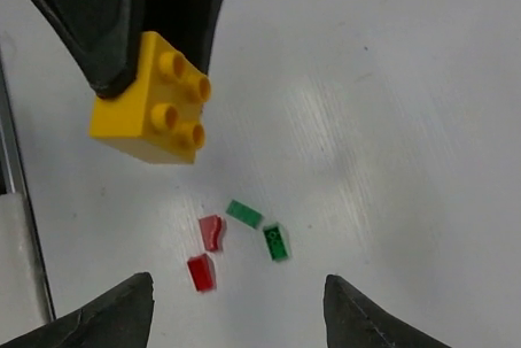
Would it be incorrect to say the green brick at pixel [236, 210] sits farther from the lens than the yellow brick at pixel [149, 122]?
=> no
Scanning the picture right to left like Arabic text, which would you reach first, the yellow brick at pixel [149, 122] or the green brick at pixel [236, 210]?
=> the green brick
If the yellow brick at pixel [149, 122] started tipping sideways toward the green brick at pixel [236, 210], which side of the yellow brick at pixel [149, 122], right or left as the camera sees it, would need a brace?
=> right
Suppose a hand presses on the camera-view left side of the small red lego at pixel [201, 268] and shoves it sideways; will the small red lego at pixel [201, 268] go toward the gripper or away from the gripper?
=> toward the gripper
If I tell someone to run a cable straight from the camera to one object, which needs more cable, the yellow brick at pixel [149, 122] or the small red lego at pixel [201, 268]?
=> the small red lego
